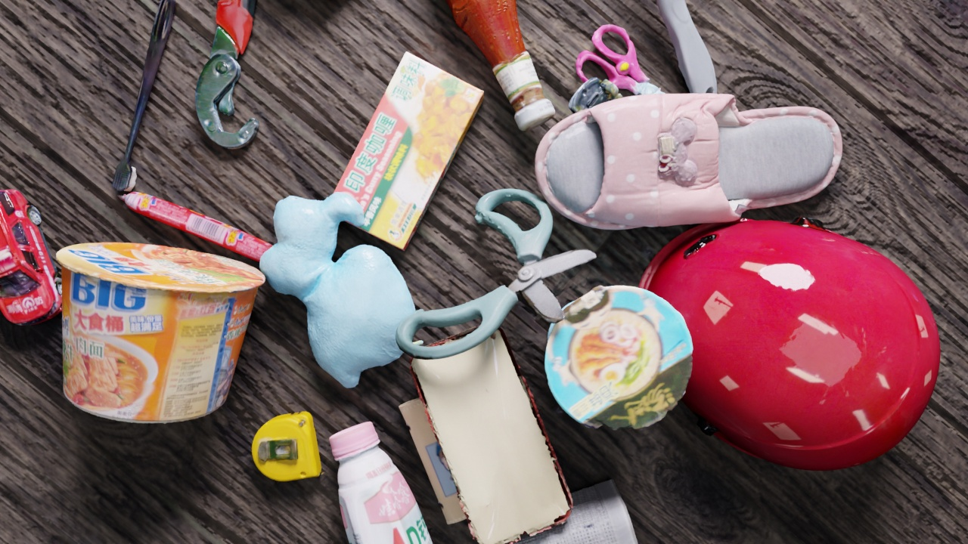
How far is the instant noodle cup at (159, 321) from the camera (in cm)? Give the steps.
Opposite edges: (62, 282), (264, 282)
Real size parallel to the image plane: about 16.2 cm
Apparent size = 264 - 62 = 202 px
Focal length: about 690 px
Depth = focal length * real size / apparent size = 690 * 16.2 / 202 = 55.3 cm
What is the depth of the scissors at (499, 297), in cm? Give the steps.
Opposite edges: (531, 192), (425, 359)
Real size parallel to the image plane: about 16.0 cm
Apparent size = sqrt((531 - 425)^2 + (359 - 192)^2) = 198 px
Depth = focal length * real size / apparent size = 690 * 16.0 / 198 = 55.8 cm
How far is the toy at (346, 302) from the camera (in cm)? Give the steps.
Opposite edges: (287, 196), (388, 364)
Real size parallel to the image plane: about 16.8 cm
Apparent size = sqrt((388 - 287)^2 + (364 - 196)^2) = 196 px
Depth = focal length * real size / apparent size = 690 * 16.8 / 196 = 59.1 cm
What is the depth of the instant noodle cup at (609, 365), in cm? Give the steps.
Opposite edges: (544, 357), (692, 357)
Real size parallel to the image plane: about 12.1 cm
Apparent size = 692 - 544 = 148 px
Depth = focal length * real size / apparent size = 690 * 12.1 / 148 = 56.4 cm
